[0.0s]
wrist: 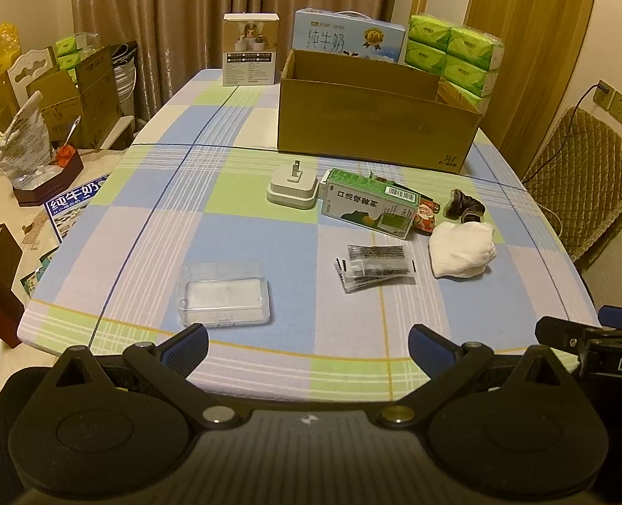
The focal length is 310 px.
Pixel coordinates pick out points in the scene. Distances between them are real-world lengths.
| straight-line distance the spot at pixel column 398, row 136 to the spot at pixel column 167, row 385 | 0.482 meters |
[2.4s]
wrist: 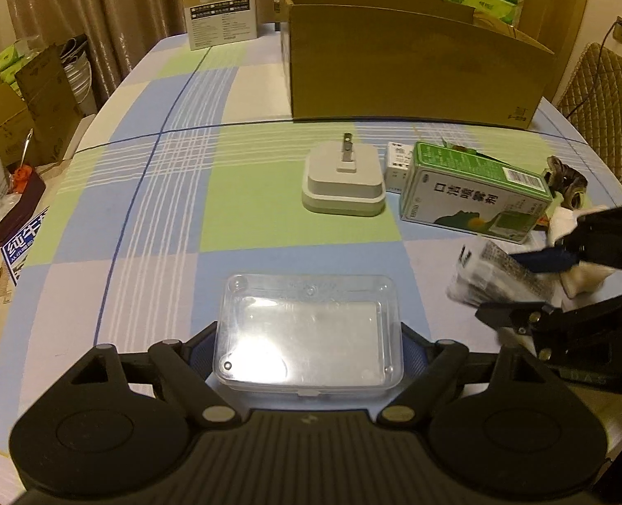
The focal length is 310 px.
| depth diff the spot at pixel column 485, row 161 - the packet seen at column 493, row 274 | 0.026 meters |
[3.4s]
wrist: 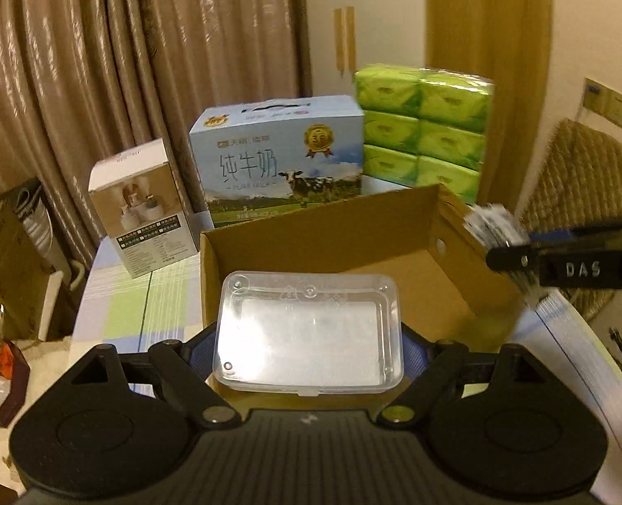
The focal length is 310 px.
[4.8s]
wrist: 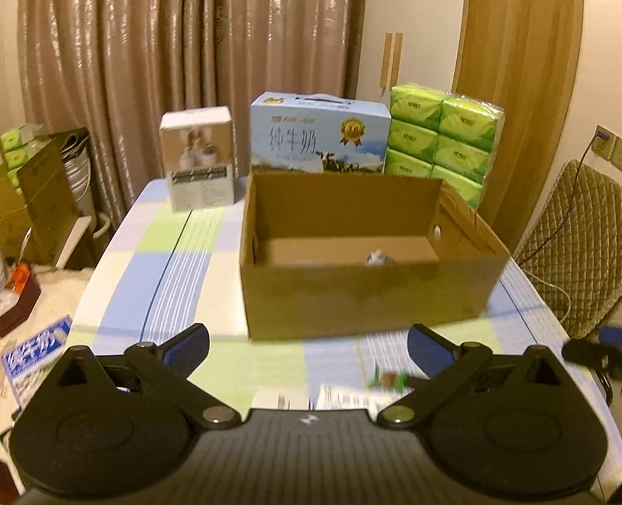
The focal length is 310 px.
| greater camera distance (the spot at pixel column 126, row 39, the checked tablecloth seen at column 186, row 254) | the spot at pixel column 126, row 39 |
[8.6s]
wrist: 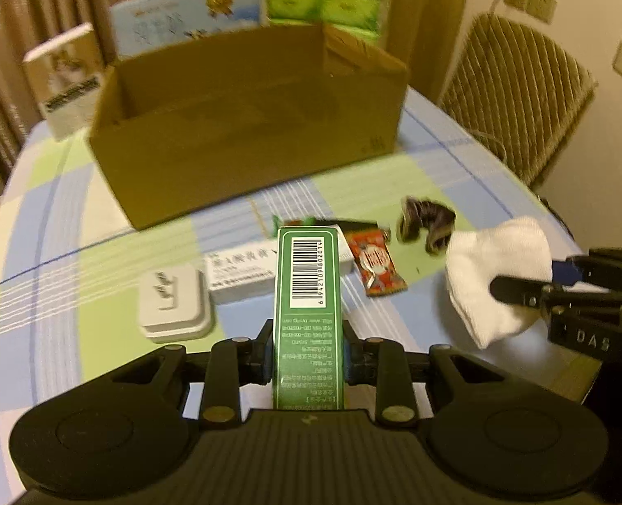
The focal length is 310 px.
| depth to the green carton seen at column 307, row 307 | 0.121 meters |
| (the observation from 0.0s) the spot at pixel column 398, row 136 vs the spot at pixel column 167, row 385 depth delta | 0.388 meters |
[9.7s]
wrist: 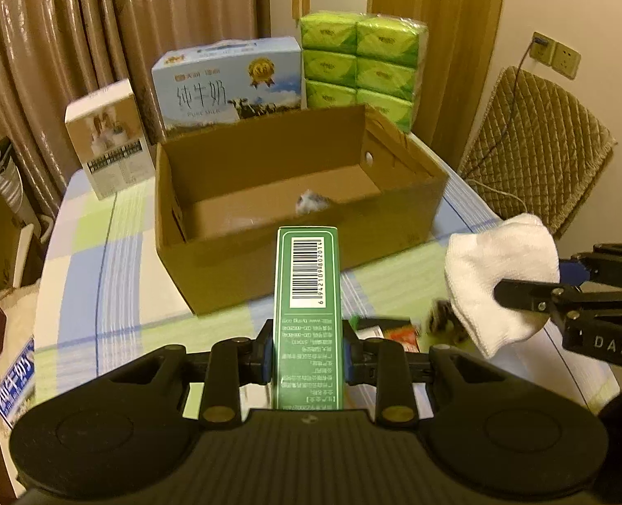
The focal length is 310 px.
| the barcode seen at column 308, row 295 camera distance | 0.123 meters |
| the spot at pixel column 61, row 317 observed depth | 0.333 meters |
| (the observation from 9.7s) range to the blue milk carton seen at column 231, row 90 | 0.487 meters |
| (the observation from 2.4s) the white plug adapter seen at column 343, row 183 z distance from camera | 0.212 meters |
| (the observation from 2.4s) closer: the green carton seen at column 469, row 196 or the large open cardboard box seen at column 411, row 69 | the green carton |
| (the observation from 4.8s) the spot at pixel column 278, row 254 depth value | 0.500 meters |
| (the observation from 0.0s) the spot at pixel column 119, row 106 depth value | 1.207 meters |
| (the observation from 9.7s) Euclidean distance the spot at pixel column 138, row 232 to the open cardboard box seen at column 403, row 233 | 0.400 meters |
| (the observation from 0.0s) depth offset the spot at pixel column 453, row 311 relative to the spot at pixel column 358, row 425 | 0.258 meters |
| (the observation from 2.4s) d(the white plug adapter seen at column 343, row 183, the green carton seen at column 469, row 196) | 0.091 meters |
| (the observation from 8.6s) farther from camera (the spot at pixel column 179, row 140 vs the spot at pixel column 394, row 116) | the spot at pixel column 394, row 116 |
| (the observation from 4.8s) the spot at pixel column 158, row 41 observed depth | 1.016 meters |
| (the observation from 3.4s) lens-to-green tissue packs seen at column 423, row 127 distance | 0.521 meters |
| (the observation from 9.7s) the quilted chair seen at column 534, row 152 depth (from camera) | 0.677 meters |
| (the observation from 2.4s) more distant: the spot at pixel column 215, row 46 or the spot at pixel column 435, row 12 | the spot at pixel column 215, row 46 |
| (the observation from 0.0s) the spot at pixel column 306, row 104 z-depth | 0.419 meters |
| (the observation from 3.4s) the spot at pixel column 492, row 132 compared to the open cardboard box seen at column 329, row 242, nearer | the open cardboard box seen at column 329, row 242 |
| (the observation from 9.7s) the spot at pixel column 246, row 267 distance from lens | 0.315 meters |
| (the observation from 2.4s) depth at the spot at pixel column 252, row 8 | 0.422 meters |
